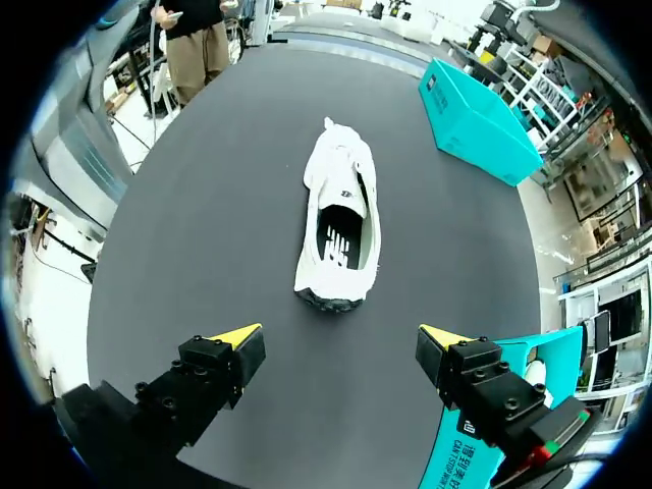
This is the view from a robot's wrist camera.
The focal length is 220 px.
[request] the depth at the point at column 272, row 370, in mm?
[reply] 228
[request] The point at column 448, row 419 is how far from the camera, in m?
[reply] 0.220
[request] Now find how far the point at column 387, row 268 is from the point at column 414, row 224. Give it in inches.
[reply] 3.7
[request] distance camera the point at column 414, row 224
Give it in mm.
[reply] 341
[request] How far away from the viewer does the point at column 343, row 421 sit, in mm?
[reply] 219
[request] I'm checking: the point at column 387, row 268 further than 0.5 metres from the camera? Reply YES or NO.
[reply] NO.
